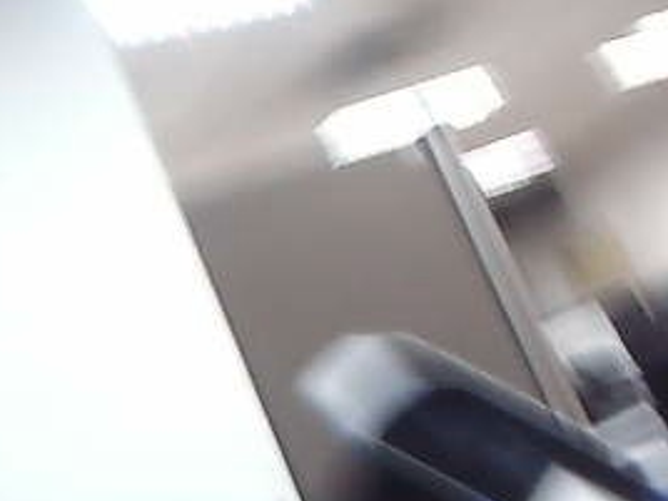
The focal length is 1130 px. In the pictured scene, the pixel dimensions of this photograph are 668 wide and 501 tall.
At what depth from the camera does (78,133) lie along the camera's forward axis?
6.849 feet

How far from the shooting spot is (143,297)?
6.554 feet

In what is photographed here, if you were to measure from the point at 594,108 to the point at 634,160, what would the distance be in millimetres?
312

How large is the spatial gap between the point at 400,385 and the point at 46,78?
1981mm

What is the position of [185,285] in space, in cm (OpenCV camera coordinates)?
(-26.7, 6.2, 203.3)

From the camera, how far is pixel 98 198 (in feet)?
6.71

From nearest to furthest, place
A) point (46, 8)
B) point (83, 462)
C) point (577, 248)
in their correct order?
point (83, 462) → point (46, 8) → point (577, 248)

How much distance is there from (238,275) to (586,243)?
365.5 cm

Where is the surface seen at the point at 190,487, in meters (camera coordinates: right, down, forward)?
(-0.243, 0.405, 1.903)

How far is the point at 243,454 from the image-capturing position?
195.4cm

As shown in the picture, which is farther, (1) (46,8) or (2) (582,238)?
(2) (582,238)

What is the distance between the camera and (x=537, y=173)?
5495 mm

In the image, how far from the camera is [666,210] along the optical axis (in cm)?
551.8

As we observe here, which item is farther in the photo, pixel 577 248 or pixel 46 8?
pixel 577 248

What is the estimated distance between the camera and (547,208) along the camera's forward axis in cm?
547.2

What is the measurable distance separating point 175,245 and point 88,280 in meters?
0.18

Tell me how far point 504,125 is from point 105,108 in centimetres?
366.2

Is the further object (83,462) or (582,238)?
(582,238)

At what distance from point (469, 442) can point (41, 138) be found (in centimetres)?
191.9

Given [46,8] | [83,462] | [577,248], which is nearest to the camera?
[83,462]

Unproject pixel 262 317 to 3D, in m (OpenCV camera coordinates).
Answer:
(-0.126, 0.119, 2.013)

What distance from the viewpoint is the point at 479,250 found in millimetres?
2168

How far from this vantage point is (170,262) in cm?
204.1
